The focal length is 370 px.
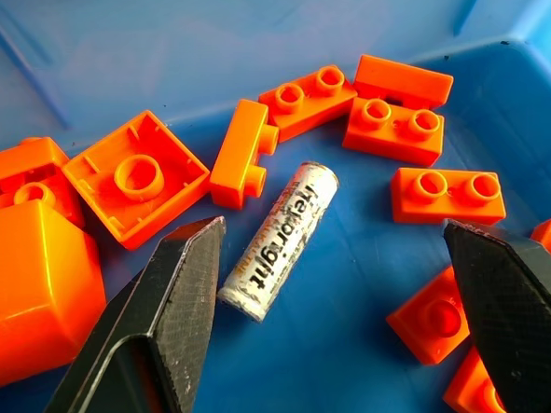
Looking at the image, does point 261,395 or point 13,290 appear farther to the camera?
point 261,395

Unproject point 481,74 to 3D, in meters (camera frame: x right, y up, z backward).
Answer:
(0.079, 0.051, -0.142)

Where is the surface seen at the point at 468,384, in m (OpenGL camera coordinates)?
(0.049, -0.046, -0.095)

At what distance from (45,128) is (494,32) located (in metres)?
0.17

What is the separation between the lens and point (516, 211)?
4.87 inches

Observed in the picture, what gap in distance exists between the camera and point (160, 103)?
123 millimetres

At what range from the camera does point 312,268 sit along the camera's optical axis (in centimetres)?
11.6

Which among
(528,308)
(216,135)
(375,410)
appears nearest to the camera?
(528,308)

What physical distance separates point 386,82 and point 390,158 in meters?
0.03

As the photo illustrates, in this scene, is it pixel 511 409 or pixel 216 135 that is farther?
pixel 216 135

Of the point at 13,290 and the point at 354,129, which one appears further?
the point at 354,129

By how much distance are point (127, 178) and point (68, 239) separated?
0.03m

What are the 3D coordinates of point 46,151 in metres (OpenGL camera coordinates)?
(-0.068, 0.016, -0.108)

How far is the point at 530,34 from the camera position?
0.14 metres

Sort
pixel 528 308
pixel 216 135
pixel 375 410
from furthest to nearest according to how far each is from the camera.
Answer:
pixel 216 135 → pixel 375 410 → pixel 528 308

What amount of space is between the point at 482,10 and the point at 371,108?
66 millimetres

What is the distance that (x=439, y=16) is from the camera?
0.465 feet

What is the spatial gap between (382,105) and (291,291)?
0.07m

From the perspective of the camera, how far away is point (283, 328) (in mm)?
107

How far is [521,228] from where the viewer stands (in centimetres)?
12.1

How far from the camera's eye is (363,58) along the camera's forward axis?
0.13 meters

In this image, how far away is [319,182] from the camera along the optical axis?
0.11 m

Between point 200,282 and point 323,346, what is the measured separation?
0.05 m
